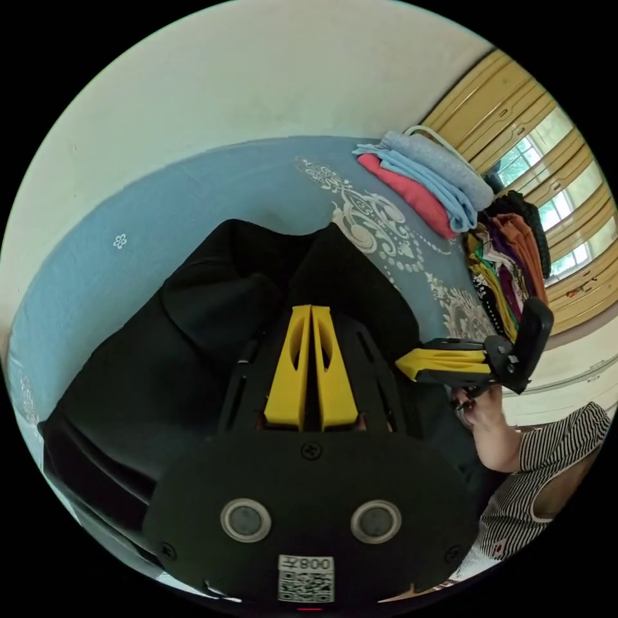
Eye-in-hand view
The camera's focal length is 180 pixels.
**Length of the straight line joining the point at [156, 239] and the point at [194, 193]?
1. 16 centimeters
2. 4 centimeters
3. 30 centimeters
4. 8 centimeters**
4

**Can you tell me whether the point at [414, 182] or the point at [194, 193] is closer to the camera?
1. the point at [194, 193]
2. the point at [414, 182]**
1

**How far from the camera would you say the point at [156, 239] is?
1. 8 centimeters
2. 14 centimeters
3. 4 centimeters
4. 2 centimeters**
2

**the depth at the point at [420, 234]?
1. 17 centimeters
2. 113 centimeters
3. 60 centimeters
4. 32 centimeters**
4

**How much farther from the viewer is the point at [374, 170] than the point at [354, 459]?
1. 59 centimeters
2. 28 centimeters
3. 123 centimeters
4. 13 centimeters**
2

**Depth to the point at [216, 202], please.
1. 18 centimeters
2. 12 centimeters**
1

